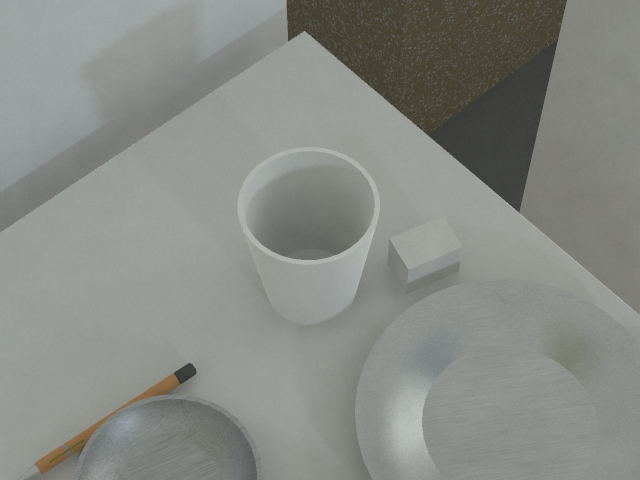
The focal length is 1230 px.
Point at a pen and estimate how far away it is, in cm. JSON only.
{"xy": [87, 433], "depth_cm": 71.5}
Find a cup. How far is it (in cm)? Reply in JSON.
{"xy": [309, 225], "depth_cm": 77.1}
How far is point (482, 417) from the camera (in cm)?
72.3
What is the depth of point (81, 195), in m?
0.817
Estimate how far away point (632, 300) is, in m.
1.429
